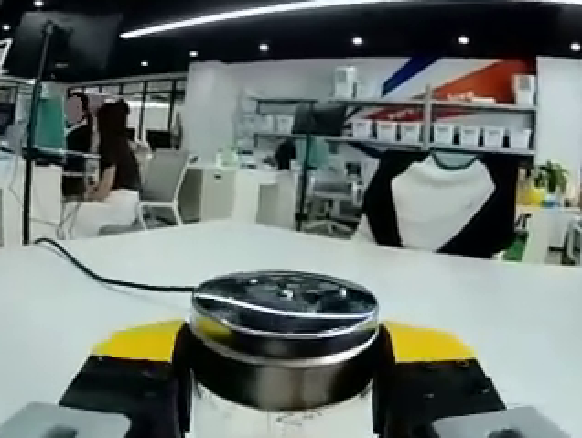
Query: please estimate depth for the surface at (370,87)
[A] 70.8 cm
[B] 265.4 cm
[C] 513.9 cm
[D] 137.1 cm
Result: [C] 513.9 cm
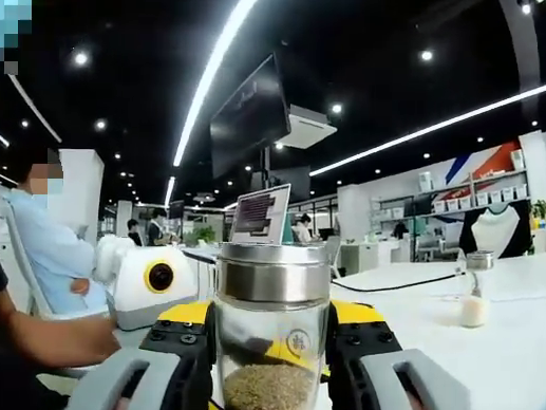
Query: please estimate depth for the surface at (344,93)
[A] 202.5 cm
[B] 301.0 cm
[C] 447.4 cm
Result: [B] 301.0 cm
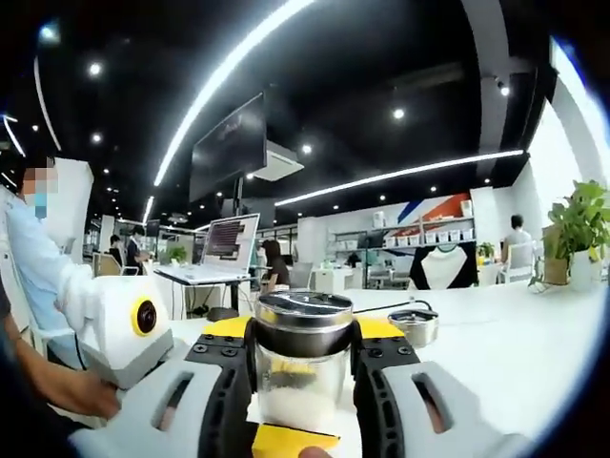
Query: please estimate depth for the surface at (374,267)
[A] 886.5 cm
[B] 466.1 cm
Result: [B] 466.1 cm
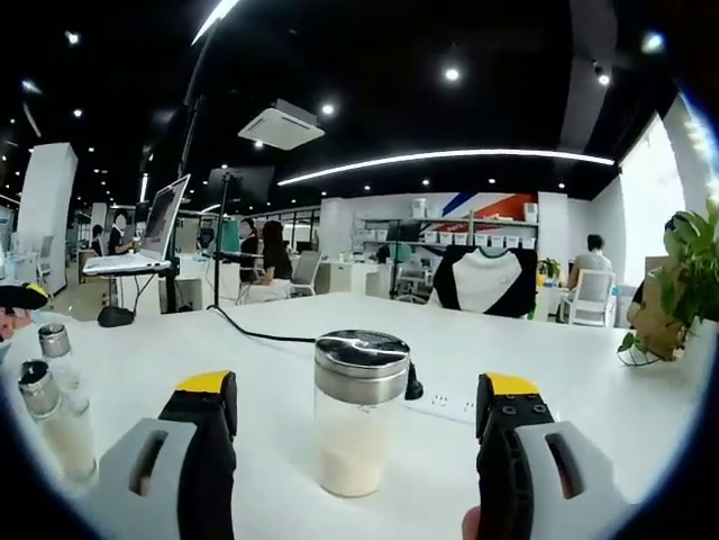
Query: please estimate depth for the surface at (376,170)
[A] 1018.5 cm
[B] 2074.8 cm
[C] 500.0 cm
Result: [C] 500.0 cm
